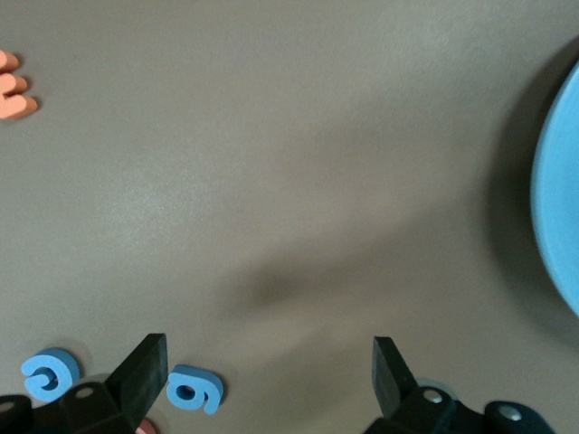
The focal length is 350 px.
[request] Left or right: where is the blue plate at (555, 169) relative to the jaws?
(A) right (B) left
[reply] (A) right
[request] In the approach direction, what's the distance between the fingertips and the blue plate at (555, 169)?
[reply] 0.012 metres
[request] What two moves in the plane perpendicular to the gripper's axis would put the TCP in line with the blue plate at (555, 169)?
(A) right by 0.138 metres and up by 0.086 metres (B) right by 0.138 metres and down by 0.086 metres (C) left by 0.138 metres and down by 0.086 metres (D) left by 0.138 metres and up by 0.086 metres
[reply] (A) right by 0.138 metres and up by 0.086 metres
